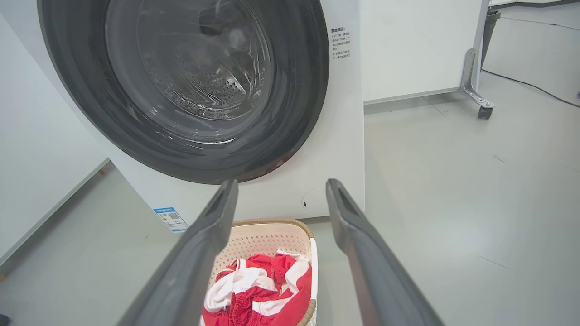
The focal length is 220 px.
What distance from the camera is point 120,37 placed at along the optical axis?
1.251ft

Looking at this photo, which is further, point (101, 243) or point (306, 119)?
point (101, 243)

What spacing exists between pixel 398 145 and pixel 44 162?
1.452 metres

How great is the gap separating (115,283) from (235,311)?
0.484 m

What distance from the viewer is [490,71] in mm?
1198

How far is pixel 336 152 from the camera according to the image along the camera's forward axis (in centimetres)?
49.2

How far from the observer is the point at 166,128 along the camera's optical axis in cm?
48.2

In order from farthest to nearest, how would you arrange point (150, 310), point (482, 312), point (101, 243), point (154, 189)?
point (101, 243) → point (154, 189) → point (482, 312) → point (150, 310)

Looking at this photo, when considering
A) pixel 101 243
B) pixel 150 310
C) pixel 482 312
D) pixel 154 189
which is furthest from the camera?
pixel 101 243

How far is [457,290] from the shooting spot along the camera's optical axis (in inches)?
16.50

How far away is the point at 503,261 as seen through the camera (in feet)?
1.432

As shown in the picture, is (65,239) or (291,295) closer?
(291,295)

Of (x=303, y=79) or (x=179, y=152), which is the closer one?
(x=303, y=79)

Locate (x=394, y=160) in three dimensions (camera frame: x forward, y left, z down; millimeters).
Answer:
(781, -363, -73)

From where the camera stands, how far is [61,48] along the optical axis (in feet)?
1.152

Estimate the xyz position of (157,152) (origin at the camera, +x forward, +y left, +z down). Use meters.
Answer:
(0.485, 0.295, -0.063)

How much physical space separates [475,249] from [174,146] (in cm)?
69.2

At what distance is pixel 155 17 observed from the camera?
376mm

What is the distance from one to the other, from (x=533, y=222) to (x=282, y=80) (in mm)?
635

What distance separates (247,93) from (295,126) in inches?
4.93

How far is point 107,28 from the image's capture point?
359 mm

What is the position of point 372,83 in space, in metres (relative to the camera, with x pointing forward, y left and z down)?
(0.972, -0.355, -0.428)

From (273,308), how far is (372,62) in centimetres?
96.4
